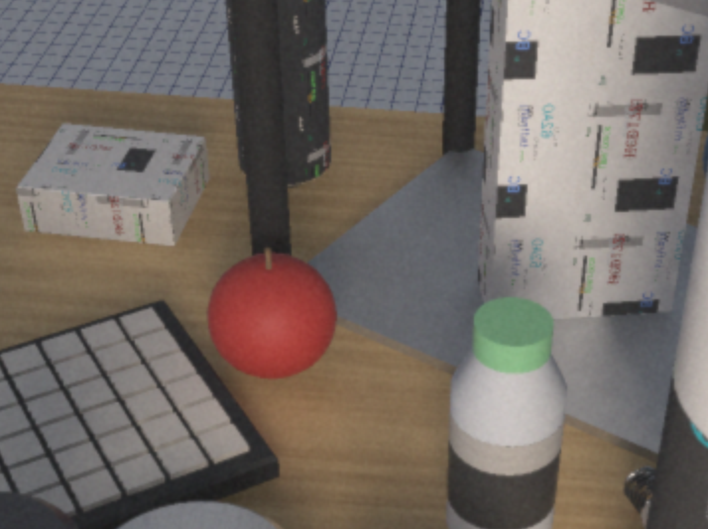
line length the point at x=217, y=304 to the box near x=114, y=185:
14 centimetres.
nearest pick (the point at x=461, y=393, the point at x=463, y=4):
The point at x=461, y=393.
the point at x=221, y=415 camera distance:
59 centimetres.
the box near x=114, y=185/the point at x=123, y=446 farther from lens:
The box near x=114, y=185.
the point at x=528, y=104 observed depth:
59 centimetres.
